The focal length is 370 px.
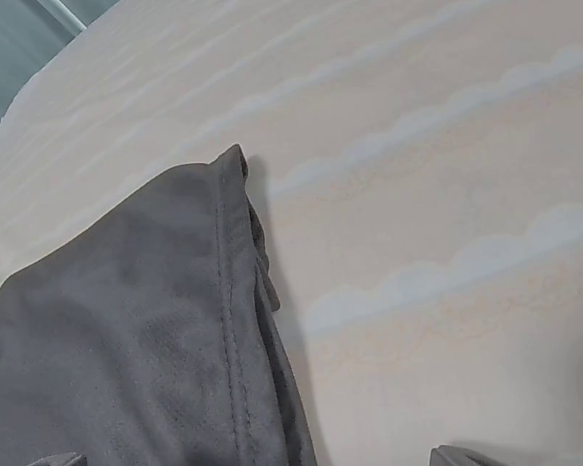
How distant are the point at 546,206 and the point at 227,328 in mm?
124

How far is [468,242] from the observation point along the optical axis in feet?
0.430

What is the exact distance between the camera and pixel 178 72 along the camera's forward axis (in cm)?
35.0

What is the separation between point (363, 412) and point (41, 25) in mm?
1866

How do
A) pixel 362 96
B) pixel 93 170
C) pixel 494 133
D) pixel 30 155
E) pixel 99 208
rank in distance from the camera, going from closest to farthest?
1. pixel 494 133
2. pixel 362 96
3. pixel 99 208
4. pixel 93 170
5. pixel 30 155

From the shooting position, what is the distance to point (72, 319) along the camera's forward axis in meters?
0.176

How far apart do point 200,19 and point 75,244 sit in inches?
13.21

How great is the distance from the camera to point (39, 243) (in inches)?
11.88

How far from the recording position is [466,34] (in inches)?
7.43

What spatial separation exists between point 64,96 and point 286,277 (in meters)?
0.659

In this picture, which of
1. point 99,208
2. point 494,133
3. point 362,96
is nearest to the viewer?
point 494,133

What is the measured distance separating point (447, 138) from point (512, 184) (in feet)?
0.121

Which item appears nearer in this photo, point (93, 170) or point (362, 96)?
point (362, 96)

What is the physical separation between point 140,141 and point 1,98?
184.9 centimetres

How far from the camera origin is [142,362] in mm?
137

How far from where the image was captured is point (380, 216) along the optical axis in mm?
154

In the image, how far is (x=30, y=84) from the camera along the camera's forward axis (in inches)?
43.92

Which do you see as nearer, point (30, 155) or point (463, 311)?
point (463, 311)

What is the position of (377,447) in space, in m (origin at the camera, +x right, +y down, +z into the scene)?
(0.028, 0.066, 0.105)

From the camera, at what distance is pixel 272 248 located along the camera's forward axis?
17.1cm

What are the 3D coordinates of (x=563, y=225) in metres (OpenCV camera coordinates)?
(0.095, -0.005, 0.117)

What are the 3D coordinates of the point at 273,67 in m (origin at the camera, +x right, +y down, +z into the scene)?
(-0.011, -0.118, 0.259)

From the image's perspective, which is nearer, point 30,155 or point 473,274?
point 473,274
